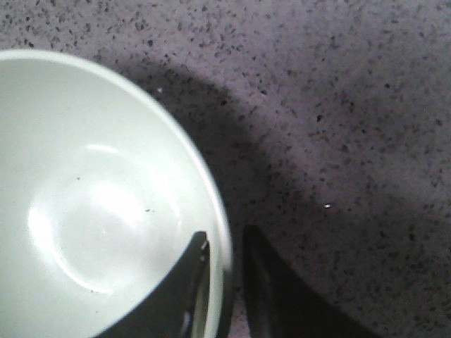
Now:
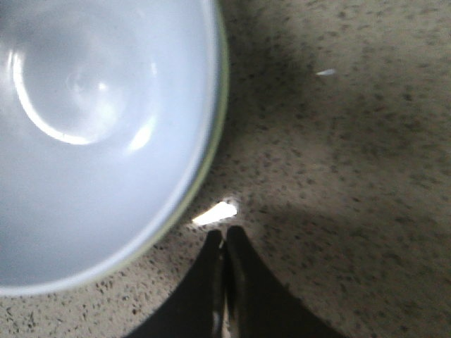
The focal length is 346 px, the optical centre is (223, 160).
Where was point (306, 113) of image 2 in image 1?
[308, 245]
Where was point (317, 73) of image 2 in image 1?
[319, 205]
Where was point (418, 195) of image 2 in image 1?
[419, 335]
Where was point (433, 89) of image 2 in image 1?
[436, 230]
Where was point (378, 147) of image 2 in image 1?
[381, 285]
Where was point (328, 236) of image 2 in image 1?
out of view
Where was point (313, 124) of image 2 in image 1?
[315, 256]
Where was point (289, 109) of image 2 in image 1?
[291, 239]
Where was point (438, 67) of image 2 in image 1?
[443, 208]
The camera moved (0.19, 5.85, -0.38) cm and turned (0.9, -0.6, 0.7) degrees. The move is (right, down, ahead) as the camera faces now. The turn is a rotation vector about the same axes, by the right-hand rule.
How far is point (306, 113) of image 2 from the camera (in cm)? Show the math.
Match in image 1: (308, 245)
Lens distortion: small
Without the rotation = (308, 245) rotated by (-0.9, 0.6, -0.7) degrees = (313, 250)
Disparity in y = 250 - 113 = 137 px
Pixels from centre = 250 - 160 = 90 px
Depth = (focal length * move down - pixels from centre * move ahead) / disparity = (346 * 5.85 - 90 * (-0.38)) / 137 = (2024.1 - (-34.2)) / 137 = 2058.3 / 137 = 15.0 cm
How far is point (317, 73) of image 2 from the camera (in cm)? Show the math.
Match in image 1: (319, 205)
Lens distortion: small
Without the rotation = (319, 205) rotated by (-0.9, 0.6, -0.7) degrees = (324, 209)
Disparity in y = 209 - 73 = 136 px
Pixels from centre = 209 - 160 = 49 px
Depth = (focal length * move down - pixels from centre * move ahead) / disparity = (346 * 5.85 - 49 * (-0.38)) / 136 = (2024.1 - (-18.62)) / 136 = 2042.72 / 136 = 15.0 cm
